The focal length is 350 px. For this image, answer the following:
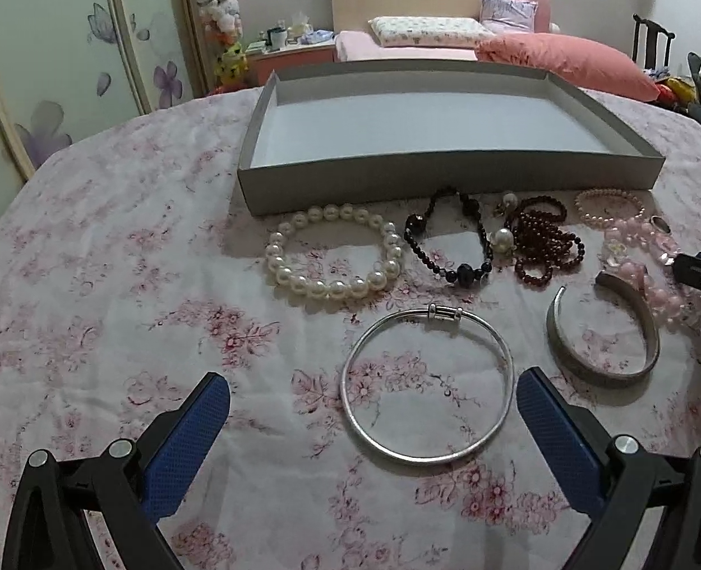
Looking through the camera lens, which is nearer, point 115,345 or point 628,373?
point 628,373

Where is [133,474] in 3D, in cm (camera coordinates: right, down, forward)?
(-5.1, 4.4, 6.0)

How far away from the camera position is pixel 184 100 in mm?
1602

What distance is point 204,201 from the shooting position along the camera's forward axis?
220 mm

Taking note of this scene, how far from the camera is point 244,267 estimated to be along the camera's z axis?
7.03 inches

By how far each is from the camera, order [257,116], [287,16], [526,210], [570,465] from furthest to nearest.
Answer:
[287,16] > [257,116] > [526,210] > [570,465]

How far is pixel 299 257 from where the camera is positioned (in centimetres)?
18.2

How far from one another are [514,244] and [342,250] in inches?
3.66

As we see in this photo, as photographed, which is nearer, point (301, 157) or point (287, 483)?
point (287, 483)

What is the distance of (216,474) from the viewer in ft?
0.372

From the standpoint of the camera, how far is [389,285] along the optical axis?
0.166 meters

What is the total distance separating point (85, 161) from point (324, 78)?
1.001ft

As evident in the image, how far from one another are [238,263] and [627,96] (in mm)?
1532

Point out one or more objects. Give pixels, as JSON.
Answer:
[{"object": "smooth silver bangle", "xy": [427, 386]}]

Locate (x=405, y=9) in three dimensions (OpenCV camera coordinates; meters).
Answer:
(0.303, -1.656, 1.580)

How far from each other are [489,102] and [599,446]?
1.121ft

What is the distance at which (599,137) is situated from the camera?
0.253 m

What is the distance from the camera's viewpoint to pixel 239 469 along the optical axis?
0.115 meters
